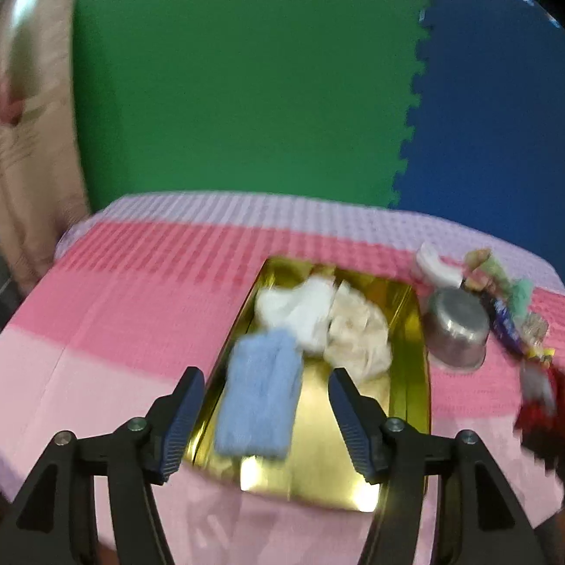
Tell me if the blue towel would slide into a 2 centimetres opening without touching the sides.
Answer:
No.
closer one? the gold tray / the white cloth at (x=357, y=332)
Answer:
gold tray
